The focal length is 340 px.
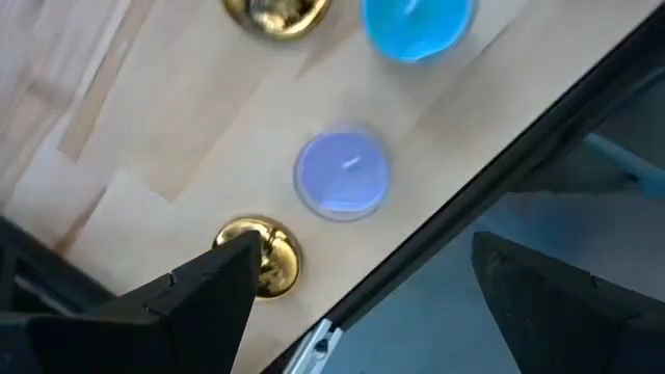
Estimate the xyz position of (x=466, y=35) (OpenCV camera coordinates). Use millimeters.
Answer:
(73, -86, 186)

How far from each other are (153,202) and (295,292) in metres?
0.125

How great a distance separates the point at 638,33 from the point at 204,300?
0.787ft

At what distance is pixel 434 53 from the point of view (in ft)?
0.518

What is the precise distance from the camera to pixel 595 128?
0.614 ft

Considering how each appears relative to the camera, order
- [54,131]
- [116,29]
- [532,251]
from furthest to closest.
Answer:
[54,131]
[116,29]
[532,251]

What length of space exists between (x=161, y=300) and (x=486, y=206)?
0.203 metres

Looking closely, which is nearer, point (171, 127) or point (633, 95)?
point (633, 95)

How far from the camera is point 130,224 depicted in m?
0.254

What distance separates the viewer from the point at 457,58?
0.625 feet

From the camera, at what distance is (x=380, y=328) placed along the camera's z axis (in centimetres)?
26.0

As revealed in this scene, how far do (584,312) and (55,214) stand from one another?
32.8 centimetres

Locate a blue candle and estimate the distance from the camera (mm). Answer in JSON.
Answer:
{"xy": [418, 23], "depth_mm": 155}

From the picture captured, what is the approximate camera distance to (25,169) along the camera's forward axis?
24.8cm

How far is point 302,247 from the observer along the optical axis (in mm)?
243

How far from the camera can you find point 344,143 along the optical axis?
180 millimetres

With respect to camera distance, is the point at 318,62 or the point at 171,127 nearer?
the point at 318,62

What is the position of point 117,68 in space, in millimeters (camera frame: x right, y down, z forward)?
(-140, -78, 215)

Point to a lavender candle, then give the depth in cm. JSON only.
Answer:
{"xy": [343, 175], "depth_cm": 18.5}
